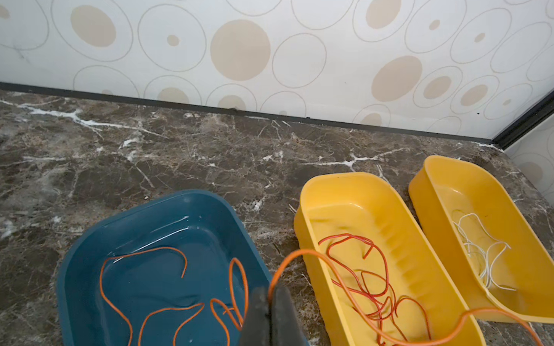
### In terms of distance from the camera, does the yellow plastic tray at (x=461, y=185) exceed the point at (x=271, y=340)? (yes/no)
yes

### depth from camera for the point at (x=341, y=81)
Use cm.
Roughly 52.1 centimeters from the viewpoint.

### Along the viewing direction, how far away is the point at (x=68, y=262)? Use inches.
It's 8.7 inches away.

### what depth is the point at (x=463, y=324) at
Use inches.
Its depth is about 12.1 inches.

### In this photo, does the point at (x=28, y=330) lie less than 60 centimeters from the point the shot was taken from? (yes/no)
yes

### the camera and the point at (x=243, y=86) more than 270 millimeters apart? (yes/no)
yes

